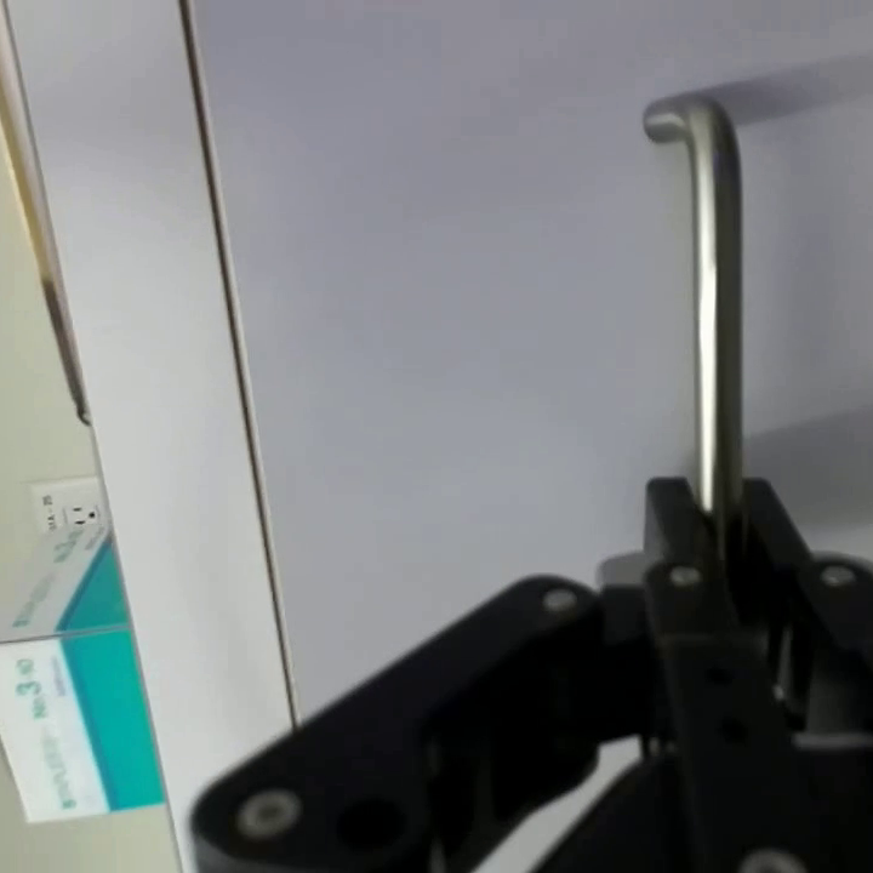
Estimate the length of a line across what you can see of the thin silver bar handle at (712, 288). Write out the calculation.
True span ≈ 7.3 cm
Edges: (684, 96), (742, 492)
Apparent span = √((742 − 684)² + (492 − 96)²) = 400 px
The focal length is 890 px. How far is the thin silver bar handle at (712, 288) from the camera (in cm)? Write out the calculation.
Distance from the camera = focal length × true span ÷ apparent span = 890 × 7.3 ÷ 400 = 16.2 cm
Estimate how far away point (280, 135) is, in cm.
16.5
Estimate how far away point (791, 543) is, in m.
0.140
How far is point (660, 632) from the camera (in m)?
0.111
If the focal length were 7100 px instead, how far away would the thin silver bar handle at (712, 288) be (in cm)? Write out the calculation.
Distance from the camera = focal length × true span ÷ apparent span = 7100 × 7.3 ÷ 400 = 129.6 cm
